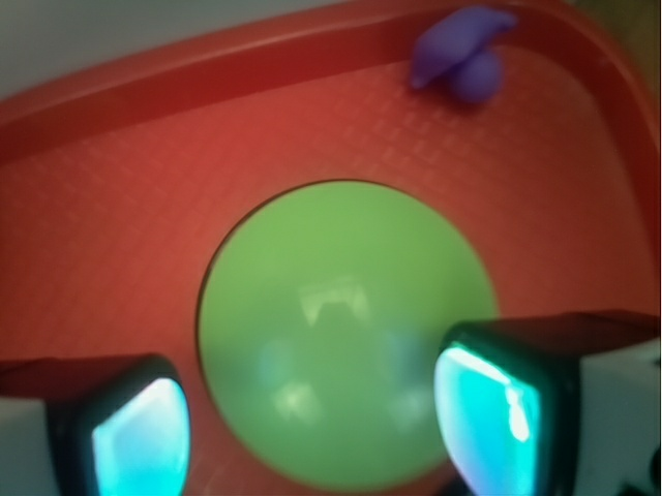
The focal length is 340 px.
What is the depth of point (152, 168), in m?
0.12
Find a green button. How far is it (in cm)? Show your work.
Position in the image: (341, 331)
Edges: (287, 476), (389, 188)
Apparent size = √((389 − 287)² + (476 − 188)²) = 306 px
True size ≈ 7.0 cm
Distance from the camera = focal length × true size ÷ apparent size = 340 × 7.0 ÷ 306 = 7.8 cm
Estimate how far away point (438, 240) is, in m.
0.08
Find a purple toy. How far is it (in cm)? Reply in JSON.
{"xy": [460, 57], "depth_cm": 10.2}
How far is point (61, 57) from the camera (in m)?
0.12
